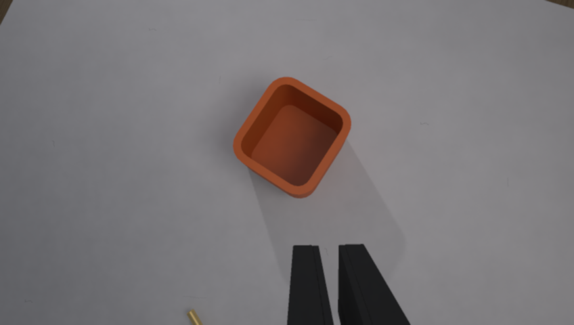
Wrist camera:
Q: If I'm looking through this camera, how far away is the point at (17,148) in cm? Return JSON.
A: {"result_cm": 45.0}
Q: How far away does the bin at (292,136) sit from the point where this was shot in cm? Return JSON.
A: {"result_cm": 43.0}
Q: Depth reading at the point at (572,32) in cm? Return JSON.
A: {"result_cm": 43.2}
